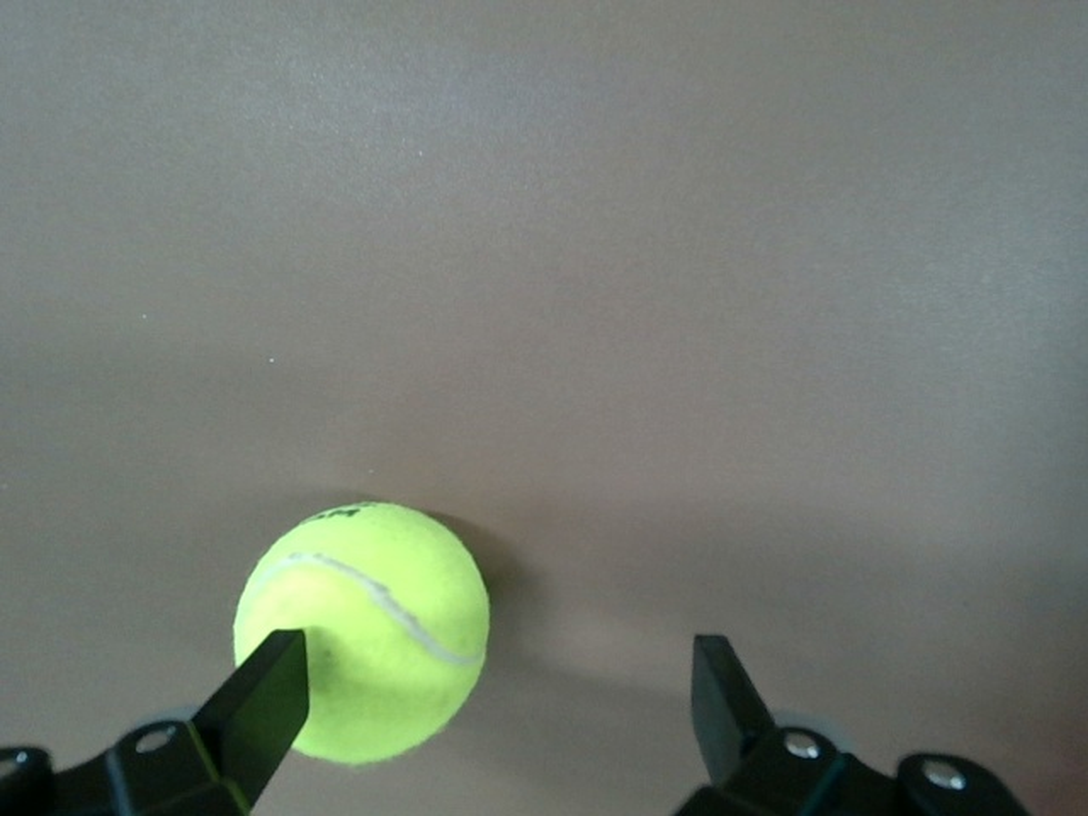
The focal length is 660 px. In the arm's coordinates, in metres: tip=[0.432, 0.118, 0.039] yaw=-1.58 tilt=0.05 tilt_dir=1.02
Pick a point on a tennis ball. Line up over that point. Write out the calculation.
Tennis ball: at (383, 590)
Going straight down, the gripper lands at: (517, 593)
Gap right in the image ≈ -0.029 m
Gap up in the image ≈ 0.017 m
Image right, in the arm's axes = (cos(yaw), sin(yaw)) = (cos(-1.58), sin(-1.58)) = (-0.009, -1.000)
Image up, in the arm's axes = (-sin(yaw), cos(yaw)) = (1.000, -0.009)
Move = gap right × image right + gap up × image up = -0.029 × (-0.009, -1.000) + 0.017 × (1.000, -0.009) = (0.017, 0.029) m
Goal = tip + move = (0.432, 0.118) + (0.017, 0.029) = (0.449, 0.147) m
Length of the move = √(0.017² + 0.029²) = 0.034 m
Lined up before moving (within 0.02 m)? 0.034 ≥ 0.02, so no
